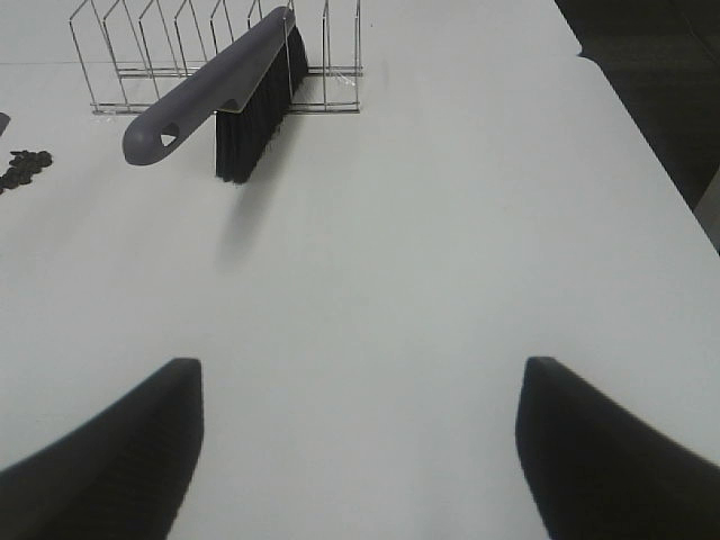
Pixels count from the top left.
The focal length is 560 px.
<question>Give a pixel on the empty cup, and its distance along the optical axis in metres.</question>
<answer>I can't answer that: there isn't an empty cup in the photo.</answer>
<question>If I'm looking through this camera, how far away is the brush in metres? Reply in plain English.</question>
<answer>Its depth is about 0.464 m.</answer>
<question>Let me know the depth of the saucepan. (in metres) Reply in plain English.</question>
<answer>I can't tell, because I don't see any saucepan.</answer>
